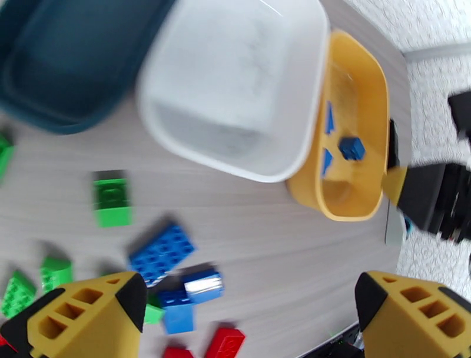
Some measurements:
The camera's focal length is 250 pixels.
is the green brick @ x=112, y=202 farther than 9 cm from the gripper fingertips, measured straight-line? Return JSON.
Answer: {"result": true}
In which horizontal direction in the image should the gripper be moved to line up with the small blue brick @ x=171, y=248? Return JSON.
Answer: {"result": "left"}
